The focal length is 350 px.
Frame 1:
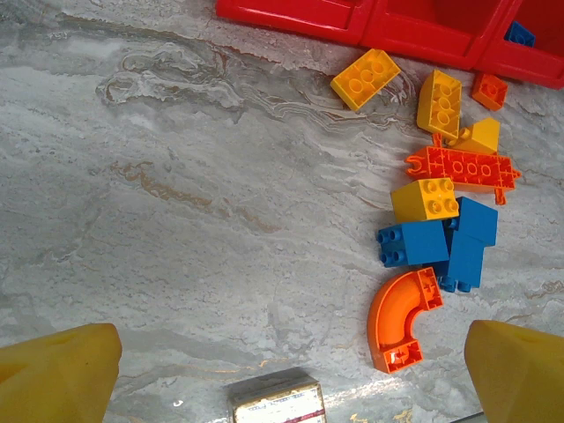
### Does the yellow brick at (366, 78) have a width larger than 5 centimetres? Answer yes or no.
no

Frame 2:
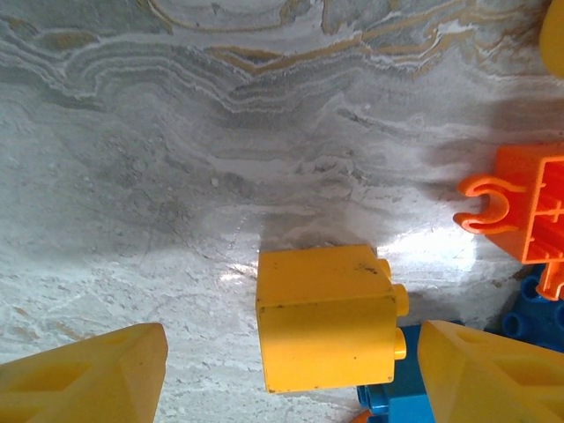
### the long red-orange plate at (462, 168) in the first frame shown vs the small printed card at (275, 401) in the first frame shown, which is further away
The long red-orange plate sits farther back.

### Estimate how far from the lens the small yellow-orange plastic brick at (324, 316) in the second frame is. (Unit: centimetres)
Around 9 centimetres.

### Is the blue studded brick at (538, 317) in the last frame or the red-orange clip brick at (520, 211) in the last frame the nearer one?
The red-orange clip brick is closest.

